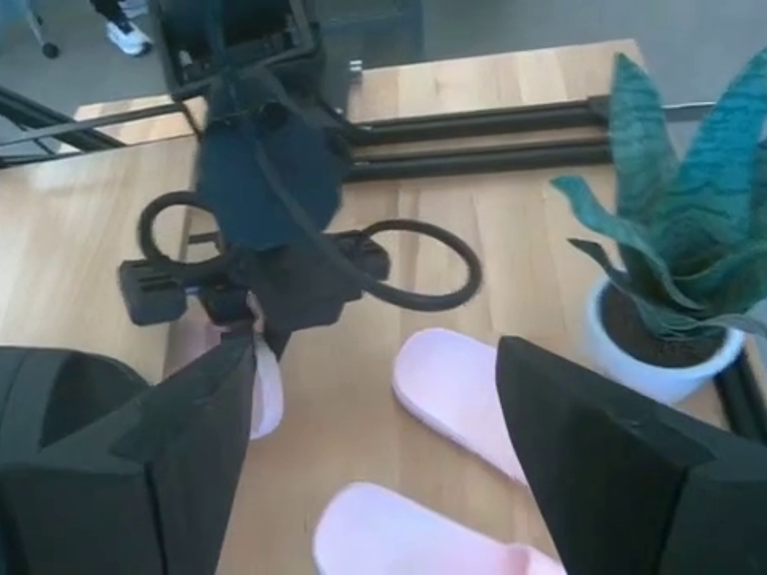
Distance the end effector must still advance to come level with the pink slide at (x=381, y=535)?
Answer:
18.5cm
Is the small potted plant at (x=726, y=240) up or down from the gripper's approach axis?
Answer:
down
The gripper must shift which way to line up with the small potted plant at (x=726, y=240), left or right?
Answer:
right
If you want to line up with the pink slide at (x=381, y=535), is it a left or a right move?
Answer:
right
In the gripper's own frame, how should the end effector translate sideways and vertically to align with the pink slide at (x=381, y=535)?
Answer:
3.2cm to the right, 24.1cm down
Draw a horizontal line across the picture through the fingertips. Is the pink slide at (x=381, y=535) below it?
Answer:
yes
